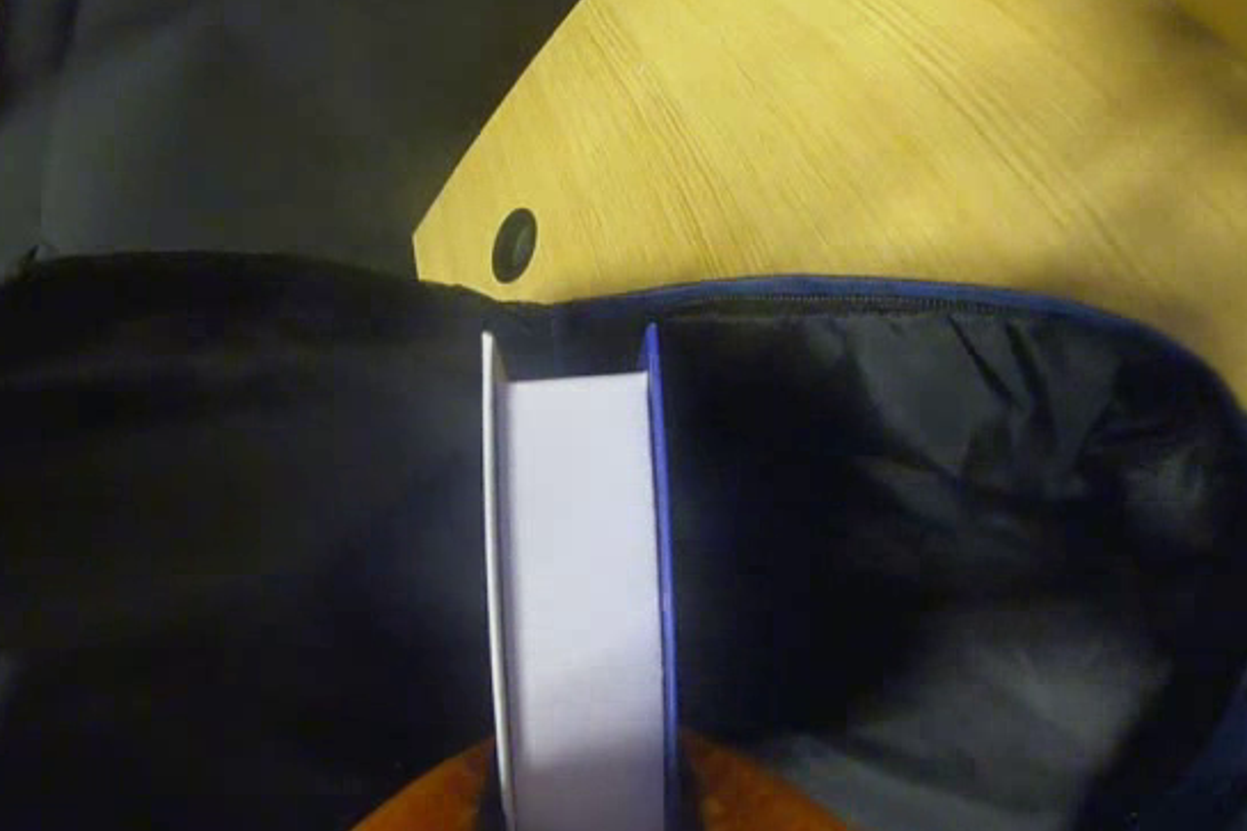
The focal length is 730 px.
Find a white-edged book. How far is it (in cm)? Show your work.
Pixel: (582, 616)
Endpoints: (491, 683), (676, 668)
Size in the image = √((676 - 491)² + (683 - 668)²) = 186 px
Actual size ≈ 3.6 cm
Depth = focal length × actual size / size in the image = 730 × 3.6 / 186 = 14.1 cm
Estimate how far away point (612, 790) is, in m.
0.123
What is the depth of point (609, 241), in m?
0.399
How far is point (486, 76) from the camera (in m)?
0.473
